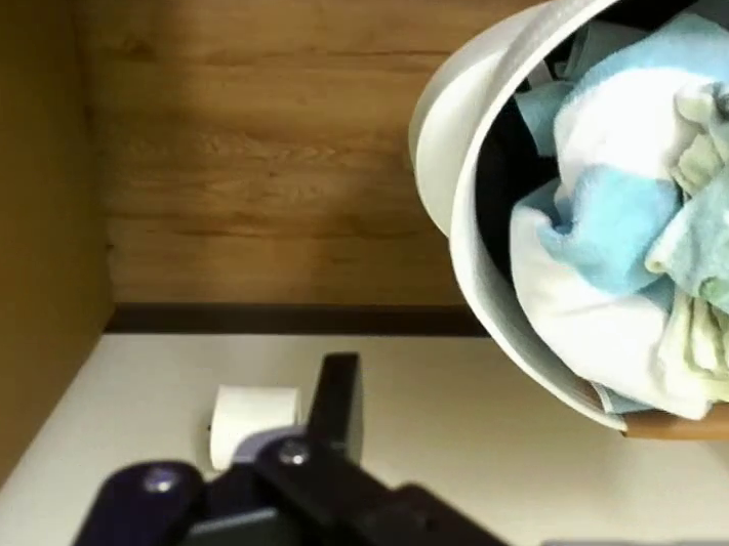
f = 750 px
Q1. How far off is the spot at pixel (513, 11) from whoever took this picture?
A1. I'd estimate 1.294 m.

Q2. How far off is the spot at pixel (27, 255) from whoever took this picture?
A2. I'd estimate 1.075 m.

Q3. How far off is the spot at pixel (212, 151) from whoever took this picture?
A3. I'd estimate 1.404 m.

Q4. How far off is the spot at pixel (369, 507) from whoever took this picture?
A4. I'd estimate 0.094 m.

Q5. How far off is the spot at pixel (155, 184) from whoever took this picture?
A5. I'd estimate 1.428 m.

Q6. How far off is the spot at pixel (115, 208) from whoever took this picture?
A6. I'd estimate 1.444 m.

